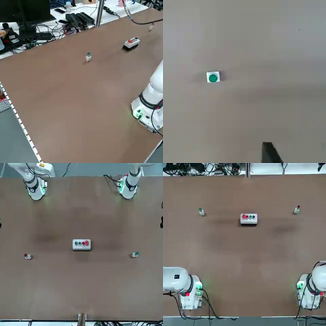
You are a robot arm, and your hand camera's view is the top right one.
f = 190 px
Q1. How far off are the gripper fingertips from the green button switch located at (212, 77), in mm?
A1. ~408 millimeters

